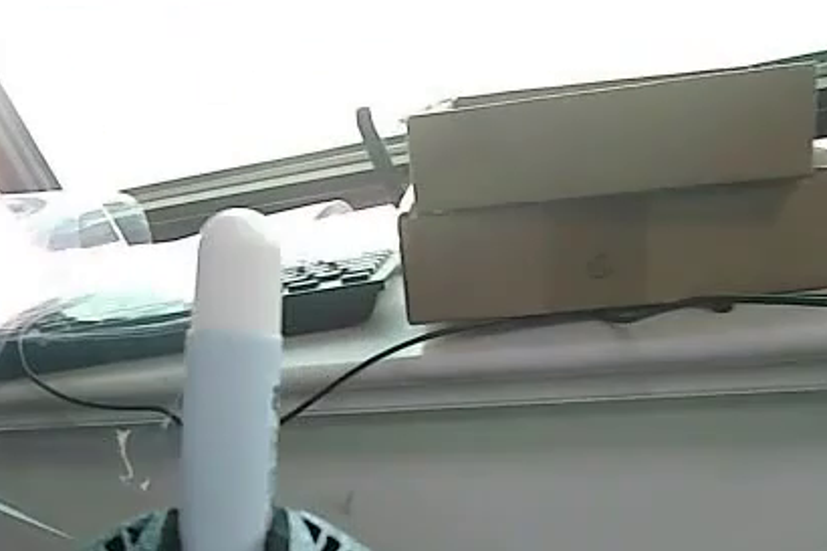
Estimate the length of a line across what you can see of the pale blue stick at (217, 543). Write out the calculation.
Actual size ≈ 1.2 cm
Opposite edges: (181, 542), (264, 546)
Size in the image = √((264 − 181)² + (546 − 542)²) = 83 px
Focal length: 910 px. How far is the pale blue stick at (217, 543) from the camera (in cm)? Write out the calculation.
Depth = focal length × actual size / size in the image = 910 × 1.2 / 83 = 13.2 cm
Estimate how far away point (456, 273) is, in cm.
40.6
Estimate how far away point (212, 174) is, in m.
0.890
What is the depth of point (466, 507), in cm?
46.6
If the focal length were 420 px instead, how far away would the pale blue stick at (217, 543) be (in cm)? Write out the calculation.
Depth = focal length × actual size / size in the image = 420 × 1.2 / 83 = 6.1 cm
